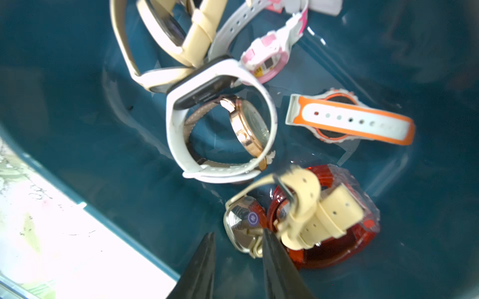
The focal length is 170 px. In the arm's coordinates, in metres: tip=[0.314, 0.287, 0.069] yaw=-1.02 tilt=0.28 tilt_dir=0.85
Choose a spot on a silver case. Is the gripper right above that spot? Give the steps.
Silver case: at (242, 225)
Where the gripper would land: (241, 211)
Offset right in the image: about 0.001 m
Offset up in the image: about -0.009 m
Image right, in the arm's axes = (cos(yaw), sin(yaw)) = (cos(-1.02), sin(-1.02)) = (0.523, -0.852)
Image up, in the arm's axes = (-sin(yaw), cos(yaw)) = (0.852, 0.523)
Move = offset right * image right + offset up * image up = 0.001 * (0.523, -0.852) + (-0.009) * (0.852, 0.523) = (-0.007, -0.006) m
Target = tip + move = (0.314, 0.287) + (-0.007, -0.006) = (0.307, 0.281) m
Length of the move = sqrt((-0.007)^2 + (-0.006)^2) = 0.009 m
Lined up (within 0.02 m)? 0.009 < 0.02, so yes
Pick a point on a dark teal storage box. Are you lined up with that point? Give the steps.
Dark teal storage box: at (77, 155)
Where the gripper would land: (241, 211)
Offset right in the image: about -0.097 m
Offset up in the image: about 0.043 m
Image right, in the arm's axes = (cos(yaw), sin(yaw)) = (cos(-1.02), sin(-1.02)) = (0.523, -0.852)
Image up, in the arm's axes = (-sin(yaw), cos(yaw)) = (0.852, 0.523)
Move = offset right * image right + offset up * image up = -0.097 * (0.523, -0.852) + 0.043 * (0.852, 0.523) = (-0.014, 0.105) m
Target = tip + move = (0.314, 0.287) + (-0.014, 0.105) = (0.300, 0.392) m
Length of the move = sqrt((-0.014)^2 + 0.105^2) = 0.106 m
Lined up (within 0.02 m)? 0.106 >= 0.02, so no
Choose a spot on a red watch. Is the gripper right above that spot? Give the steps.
Red watch: at (337, 248)
Where the gripper would land: (241, 211)
Offset right in the image: about 0.071 m
Offset up in the image: about -0.024 m
Image right, in the arm's axes = (cos(yaw), sin(yaw)) = (cos(-1.02), sin(-1.02)) = (0.523, -0.852)
Image up, in the arm's axes = (-sin(yaw), cos(yaw)) = (0.852, 0.523)
Move = offset right * image right + offset up * image up = 0.071 * (0.523, -0.852) + (-0.024) * (0.852, 0.523) = (0.017, -0.073) m
Target = tip + move = (0.314, 0.287) + (0.017, -0.073) = (0.331, 0.214) m
Length of the move = sqrt(0.017^2 + (-0.073)^2) = 0.075 m
Lined up (within 0.02 m)? 0.075 >= 0.02, so no
